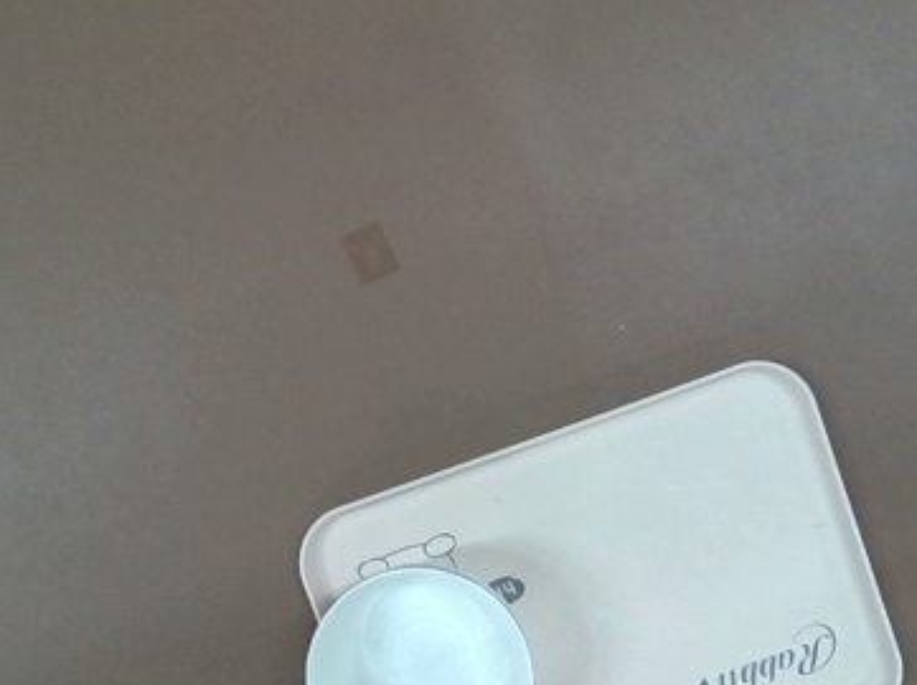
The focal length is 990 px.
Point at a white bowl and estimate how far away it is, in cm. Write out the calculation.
Pixel: (420, 683)
Edges: (308, 677), (532, 677)
Size in the image = 532 - 308 = 224 px
Real size: about 11.8 cm
Depth = focal length * real size / size in the image = 990 * 11.8 / 224 = 52.2 cm
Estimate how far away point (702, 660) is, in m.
0.563
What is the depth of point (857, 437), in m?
0.553
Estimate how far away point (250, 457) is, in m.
0.565
